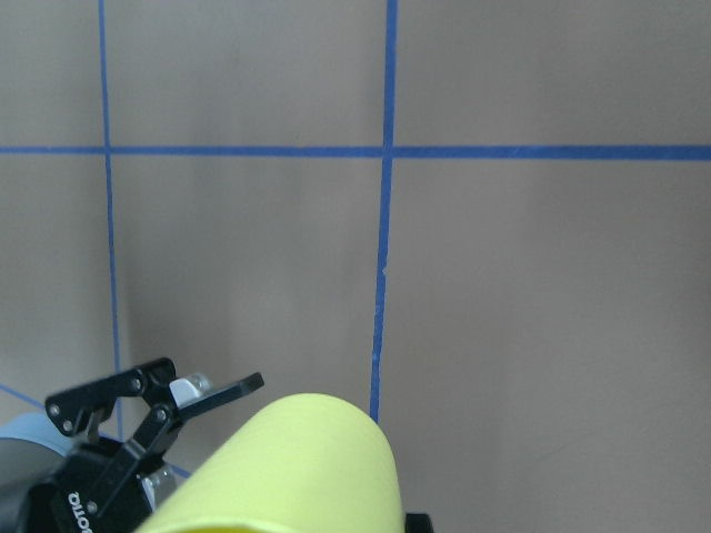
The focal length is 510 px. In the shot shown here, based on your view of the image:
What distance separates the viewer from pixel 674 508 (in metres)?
0.367

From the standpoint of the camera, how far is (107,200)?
66.9 cm

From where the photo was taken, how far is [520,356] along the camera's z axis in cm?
41.2

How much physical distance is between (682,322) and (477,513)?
235mm

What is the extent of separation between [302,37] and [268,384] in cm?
35.5

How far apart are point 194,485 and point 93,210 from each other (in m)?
0.671

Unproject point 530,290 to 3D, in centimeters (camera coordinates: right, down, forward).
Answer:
(13.8, 1.9, 40.1)

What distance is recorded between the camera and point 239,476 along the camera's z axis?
0.347 ft

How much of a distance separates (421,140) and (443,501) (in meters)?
0.321

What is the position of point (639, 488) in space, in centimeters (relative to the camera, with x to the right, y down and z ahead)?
(21.0, 16.4, 37.8)

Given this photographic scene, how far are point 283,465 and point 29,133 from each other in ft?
2.681

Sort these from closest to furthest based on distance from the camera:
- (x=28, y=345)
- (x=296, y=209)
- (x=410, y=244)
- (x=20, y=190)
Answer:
(x=410, y=244), (x=296, y=209), (x=20, y=190), (x=28, y=345)

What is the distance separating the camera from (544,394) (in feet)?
1.331

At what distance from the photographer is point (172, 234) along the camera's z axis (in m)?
0.610

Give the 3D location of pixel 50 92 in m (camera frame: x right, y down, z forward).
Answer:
(-0.418, -0.239, 0.706)

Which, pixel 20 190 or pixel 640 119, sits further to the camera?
pixel 20 190

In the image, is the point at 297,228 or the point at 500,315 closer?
the point at 500,315

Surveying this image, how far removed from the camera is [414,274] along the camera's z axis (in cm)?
45.2

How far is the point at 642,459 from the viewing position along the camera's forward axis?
0.374m

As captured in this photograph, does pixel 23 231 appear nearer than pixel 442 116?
No

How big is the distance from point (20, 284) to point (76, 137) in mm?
285

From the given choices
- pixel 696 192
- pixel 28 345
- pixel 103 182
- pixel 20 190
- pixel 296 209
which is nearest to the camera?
pixel 696 192

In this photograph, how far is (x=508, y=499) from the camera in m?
0.432
